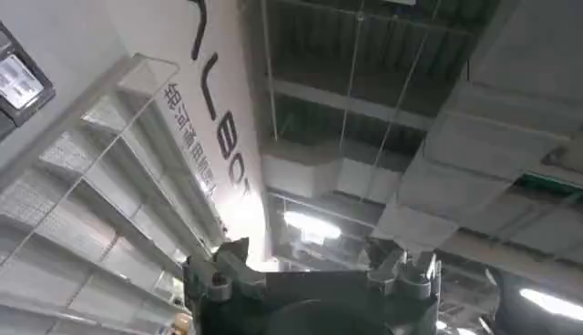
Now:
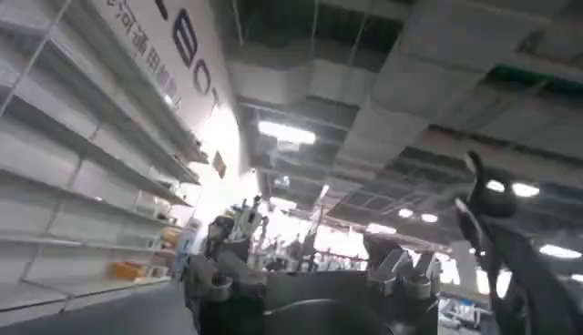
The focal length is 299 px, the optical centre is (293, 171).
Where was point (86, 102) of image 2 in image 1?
[134, 185]
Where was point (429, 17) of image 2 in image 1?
[450, 129]
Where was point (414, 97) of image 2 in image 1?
[440, 200]
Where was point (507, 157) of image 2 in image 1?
[551, 270]
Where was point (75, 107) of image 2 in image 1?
[124, 190]
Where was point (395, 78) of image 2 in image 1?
[420, 181]
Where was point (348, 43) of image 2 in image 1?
[375, 146]
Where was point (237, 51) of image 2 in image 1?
[271, 146]
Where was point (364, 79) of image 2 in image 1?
[390, 179]
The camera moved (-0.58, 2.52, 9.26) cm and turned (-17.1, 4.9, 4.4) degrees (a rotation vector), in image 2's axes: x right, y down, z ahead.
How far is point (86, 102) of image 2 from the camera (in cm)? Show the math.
In image 1: (134, 185)
Lens distortion: small
Without the rotation = (134, 185) rotated by (17.1, -4.9, -4.4) degrees = (93, 107)
Disparity in x = 93 − 86 = 7 px, too small to triangulate
Estimated depth ≈ 199.0 cm
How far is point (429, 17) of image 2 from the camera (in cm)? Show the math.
In image 1: (450, 129)
Lens distortion: small
Without the rotation = (450, 129) rotated by (17.1, -4.9, -4.4) degrees = (425, 23)
Disparity in y = 23 − 17 = 6 px, too small to triangulate
Estimated depth ≈ 270.8 cm
